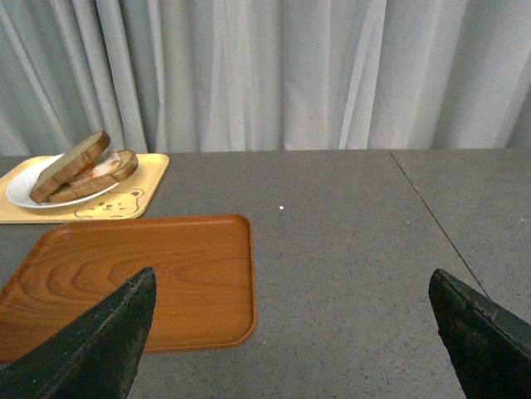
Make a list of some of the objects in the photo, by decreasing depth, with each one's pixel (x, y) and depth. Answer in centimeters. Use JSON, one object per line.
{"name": "white curtain", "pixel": [158, 76], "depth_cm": 63.3}
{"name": "yellow tray", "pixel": [131, 198], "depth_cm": 58.3}
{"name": "white plate", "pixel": [17, 191], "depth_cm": 58.2}
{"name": "bread slice", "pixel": [70, 165], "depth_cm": 52.6}
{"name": "bread slice", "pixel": [86, 184], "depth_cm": 52.6}
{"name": "brown wooden tray", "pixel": [202, 266], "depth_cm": 43.7}

